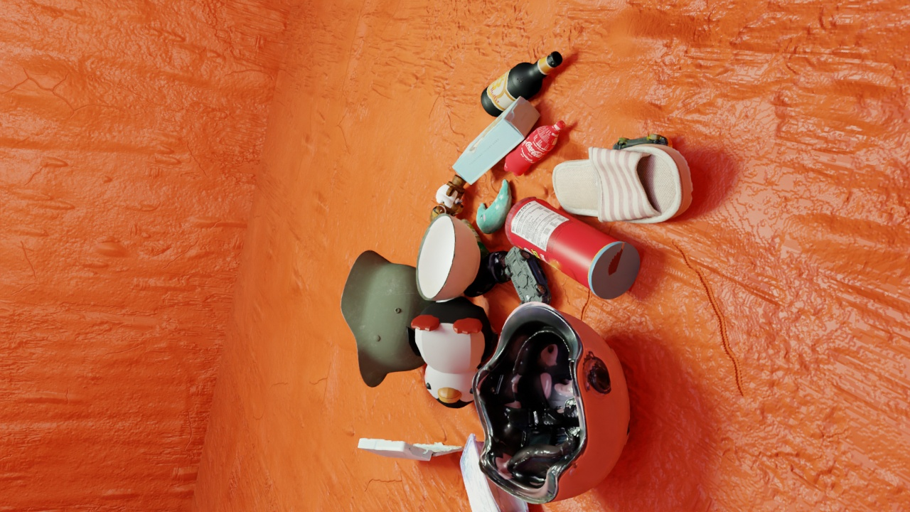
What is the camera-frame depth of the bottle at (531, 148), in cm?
107.4
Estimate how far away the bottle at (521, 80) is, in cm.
111.1
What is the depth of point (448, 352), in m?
1.074
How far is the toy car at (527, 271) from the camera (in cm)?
104.3
